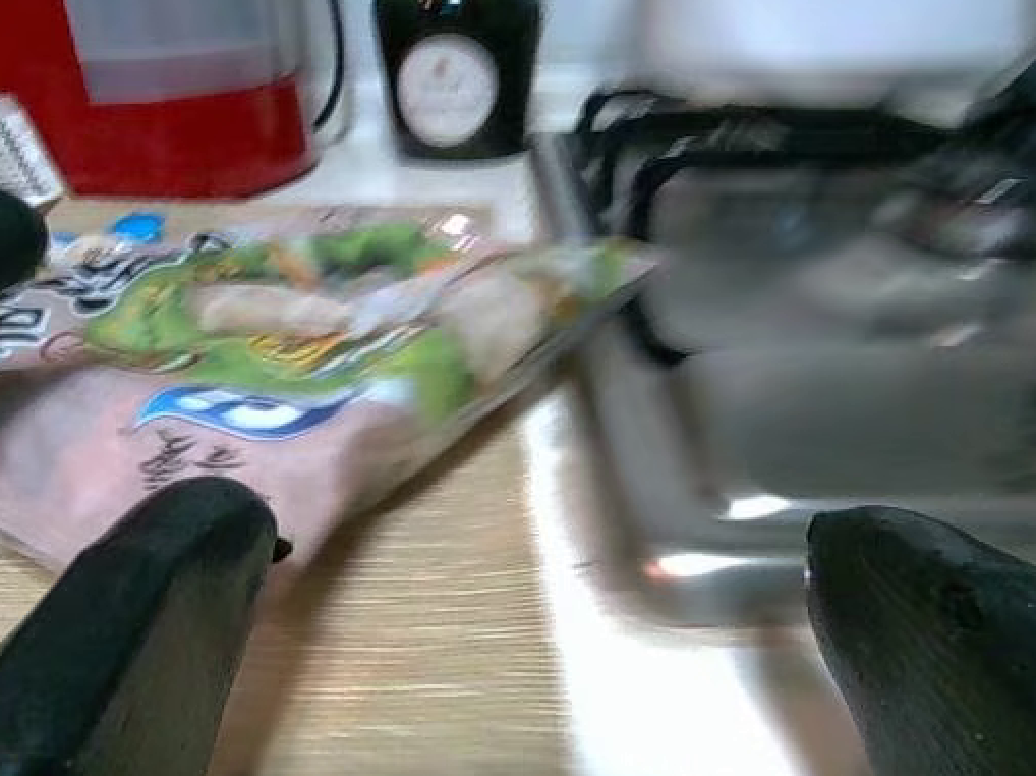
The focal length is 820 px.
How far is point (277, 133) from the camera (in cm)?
44.5
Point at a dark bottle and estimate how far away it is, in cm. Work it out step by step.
Location: (458, 31)
Opposite edges: (385, 65), (534, 65)
Span in the image = 534 - 385 = 149 px
True span ≈ 8.5 cm
Depth = focal length * true span / span in the image = 820 * 8.5 / 149 = 46.8 cm
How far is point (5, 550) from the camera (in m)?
0.146
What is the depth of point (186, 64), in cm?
38.9
